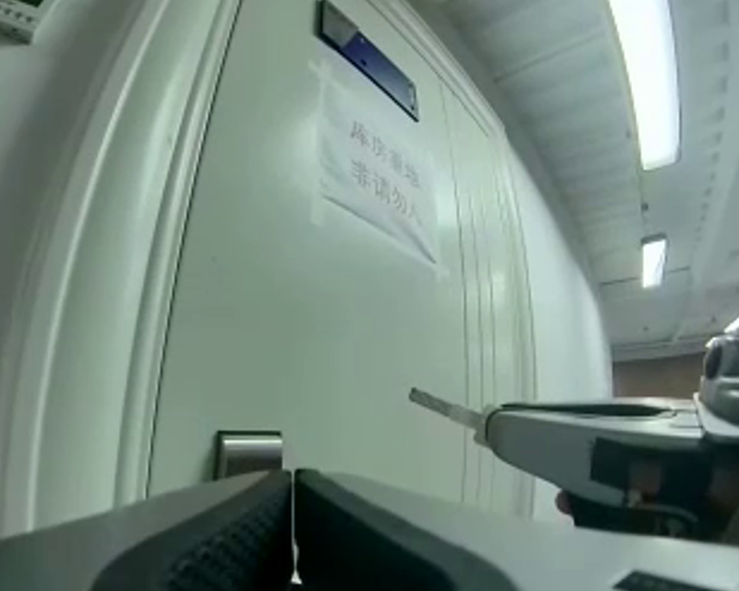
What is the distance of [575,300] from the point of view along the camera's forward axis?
2.078m

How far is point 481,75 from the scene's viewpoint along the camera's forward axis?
4.531 feet

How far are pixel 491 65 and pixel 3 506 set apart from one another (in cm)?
192.7

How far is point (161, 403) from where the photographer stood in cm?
24.6

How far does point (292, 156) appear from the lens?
412mm

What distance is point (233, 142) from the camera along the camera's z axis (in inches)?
13.53

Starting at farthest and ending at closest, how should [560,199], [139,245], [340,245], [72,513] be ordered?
[560,199]
[340,245]
[139,245]
[72,513]

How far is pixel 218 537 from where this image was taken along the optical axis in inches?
2.53

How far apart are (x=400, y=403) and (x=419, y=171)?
42.1cm

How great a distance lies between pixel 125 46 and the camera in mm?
228

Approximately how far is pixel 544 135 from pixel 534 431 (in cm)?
216.9

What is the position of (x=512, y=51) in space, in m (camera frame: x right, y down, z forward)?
(0.653, -1.022, 1.386)

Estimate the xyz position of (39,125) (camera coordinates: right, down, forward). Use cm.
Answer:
(-24.2, -13.5, 18.6)

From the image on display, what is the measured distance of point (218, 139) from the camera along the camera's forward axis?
32.9 centimetres

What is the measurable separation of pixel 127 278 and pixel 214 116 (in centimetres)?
20.6

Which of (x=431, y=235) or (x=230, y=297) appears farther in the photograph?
(x=431, y=235)

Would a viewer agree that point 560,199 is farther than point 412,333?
Yes

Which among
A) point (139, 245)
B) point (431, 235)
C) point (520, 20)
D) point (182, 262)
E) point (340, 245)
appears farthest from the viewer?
point (520, 20)

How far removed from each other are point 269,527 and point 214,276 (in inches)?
10.25

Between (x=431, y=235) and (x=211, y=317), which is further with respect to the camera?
(x=431, y=235)

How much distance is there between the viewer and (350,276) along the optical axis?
46.0 cm

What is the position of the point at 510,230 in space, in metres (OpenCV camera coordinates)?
(0.422, -0.189, 1.076)

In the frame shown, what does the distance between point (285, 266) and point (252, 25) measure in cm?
33.5
